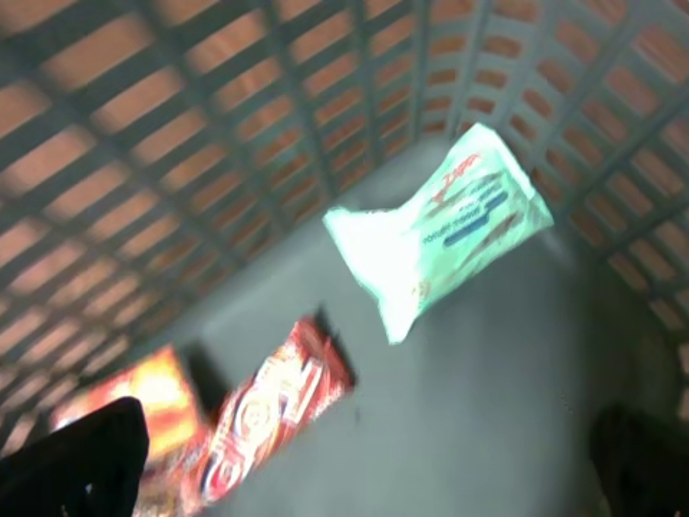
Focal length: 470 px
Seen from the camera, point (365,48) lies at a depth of 19.2 cm.
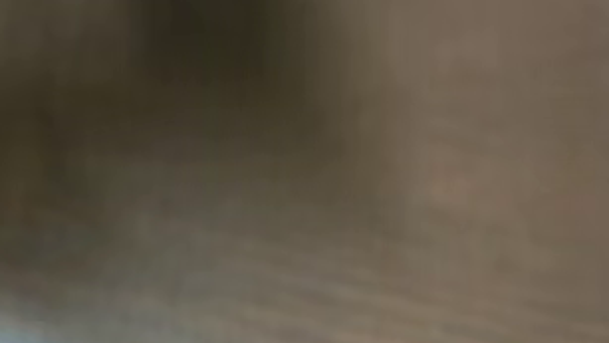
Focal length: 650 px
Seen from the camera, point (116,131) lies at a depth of 20.8 cm.
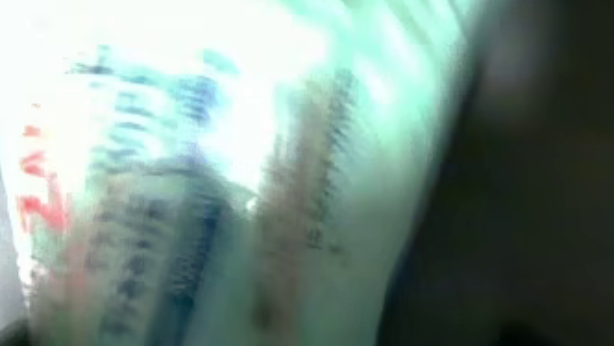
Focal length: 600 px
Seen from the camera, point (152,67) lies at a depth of 9.2 cm.
